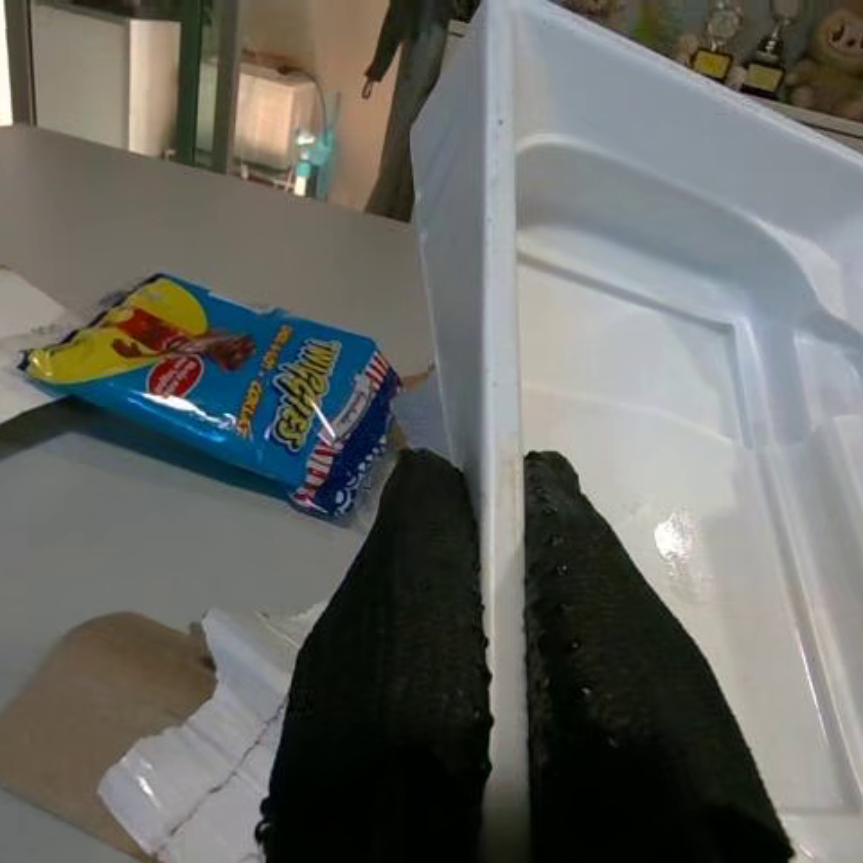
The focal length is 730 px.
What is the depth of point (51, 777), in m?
0.169
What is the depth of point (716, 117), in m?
0.136
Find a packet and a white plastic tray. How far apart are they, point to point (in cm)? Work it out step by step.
Packet: pixel (281, 394), depth ≈ 29.3 cm
White plastic tray: pixel (698, 301), depth ≈ 16.0 cm
Gap in the image plane ≈ 11.8 cm
Depth gap = 29.3 - 16.0 = 13.3 cm
Total distance = sqrt(gap in the image plane^2 + depth gap^2) = sqrt(11.8^2 + 13.3^2) = 17.8 cm
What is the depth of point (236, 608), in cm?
22.3
